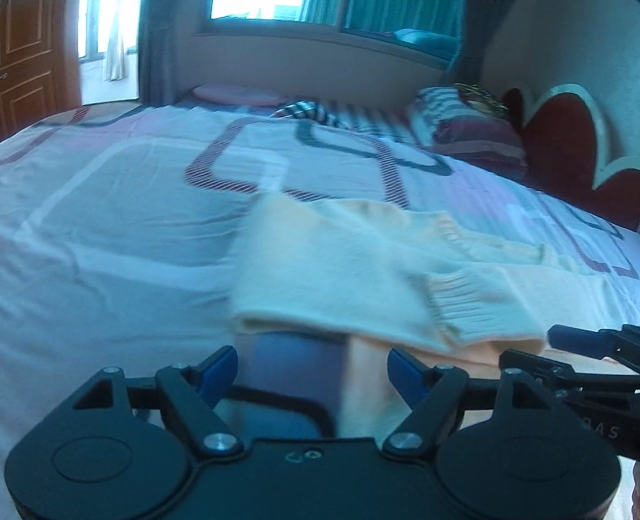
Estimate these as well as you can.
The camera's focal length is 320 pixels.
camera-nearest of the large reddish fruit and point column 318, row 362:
not in view
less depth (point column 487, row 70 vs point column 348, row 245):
point column 348, row 245
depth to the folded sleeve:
22 centimetres
